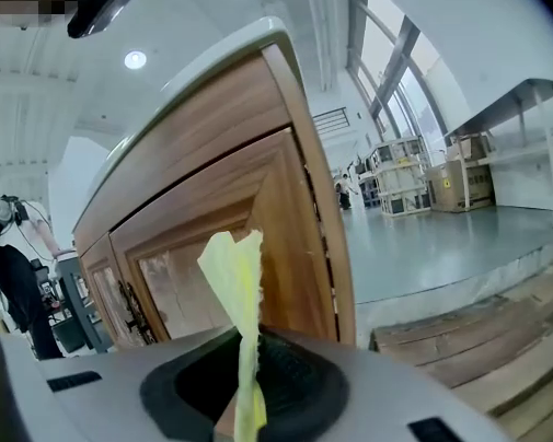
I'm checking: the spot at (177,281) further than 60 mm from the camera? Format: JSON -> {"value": true}
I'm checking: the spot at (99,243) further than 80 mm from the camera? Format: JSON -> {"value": true}
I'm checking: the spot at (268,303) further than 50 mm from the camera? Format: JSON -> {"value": true}
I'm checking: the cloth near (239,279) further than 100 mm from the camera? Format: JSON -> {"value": false}
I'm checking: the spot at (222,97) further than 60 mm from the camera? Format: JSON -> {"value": true}
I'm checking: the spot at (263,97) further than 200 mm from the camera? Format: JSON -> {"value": false}
